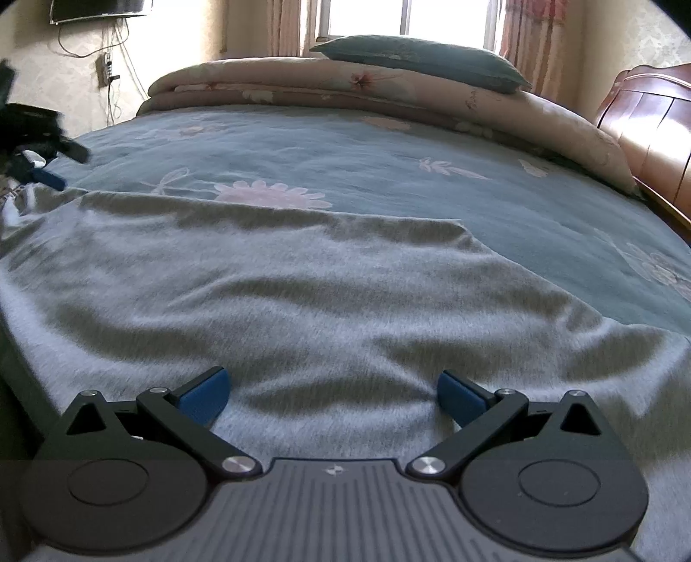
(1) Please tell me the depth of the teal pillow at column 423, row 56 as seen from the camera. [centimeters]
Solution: approximately 74.9 centimeters
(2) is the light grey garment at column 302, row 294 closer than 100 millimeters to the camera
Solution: no
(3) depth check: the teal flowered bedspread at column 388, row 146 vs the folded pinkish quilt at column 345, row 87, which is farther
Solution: the folded pinkish quilt
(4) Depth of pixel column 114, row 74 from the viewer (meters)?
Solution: approximately 1.132 meters
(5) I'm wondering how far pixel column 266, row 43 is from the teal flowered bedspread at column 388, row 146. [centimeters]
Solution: approximately 230.5 centimeters
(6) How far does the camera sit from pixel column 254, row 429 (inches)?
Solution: approximately 5.0 inches
